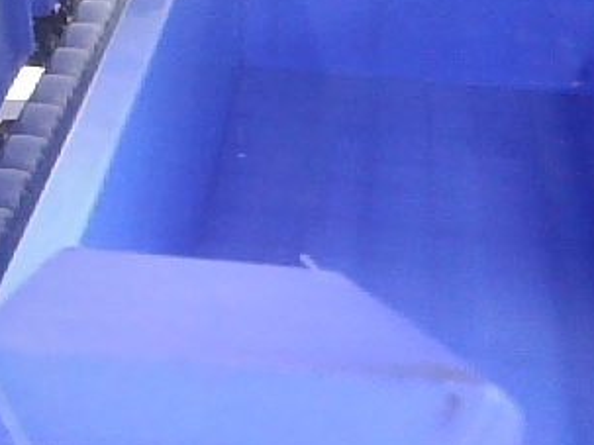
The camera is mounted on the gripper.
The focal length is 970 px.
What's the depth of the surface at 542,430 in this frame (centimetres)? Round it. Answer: Its depth is about 45 cm.
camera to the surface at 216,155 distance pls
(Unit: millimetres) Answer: Close to 574 mm.
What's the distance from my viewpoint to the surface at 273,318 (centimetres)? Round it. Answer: The camera is 9 cm from the surface at 273,318.
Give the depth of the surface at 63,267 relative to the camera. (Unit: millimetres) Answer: Roughly 100 mm.
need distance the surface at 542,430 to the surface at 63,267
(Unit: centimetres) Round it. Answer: Looks like 39 cm.
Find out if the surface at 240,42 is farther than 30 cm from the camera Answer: yes
